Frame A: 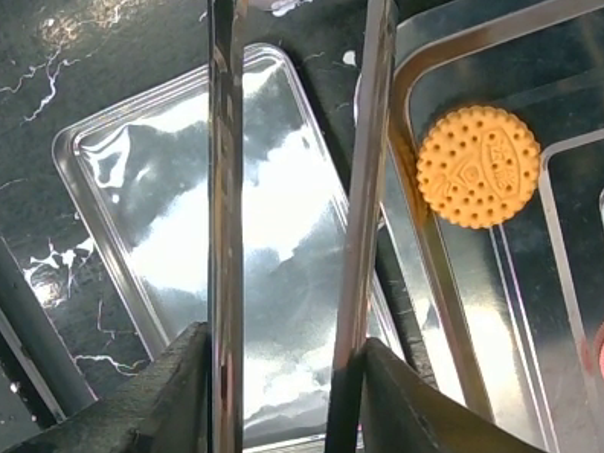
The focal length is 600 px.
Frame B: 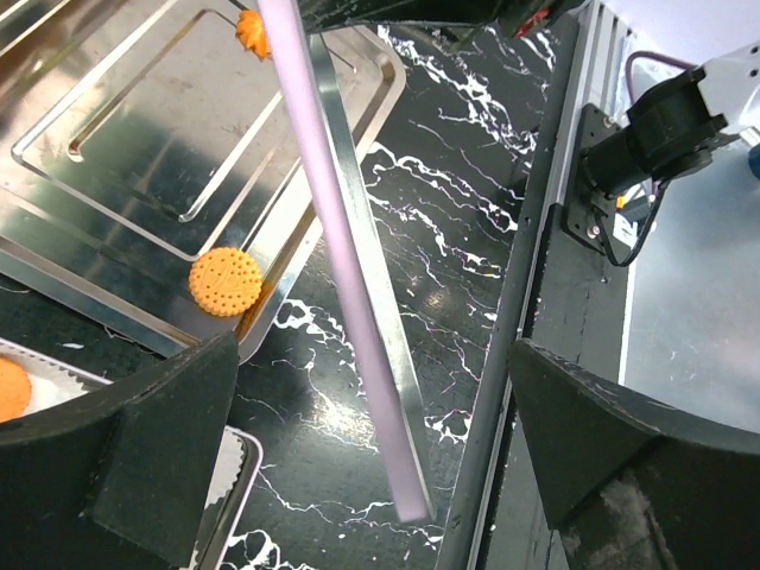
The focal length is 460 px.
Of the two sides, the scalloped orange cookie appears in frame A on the right.
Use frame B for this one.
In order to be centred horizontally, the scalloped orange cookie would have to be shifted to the right.
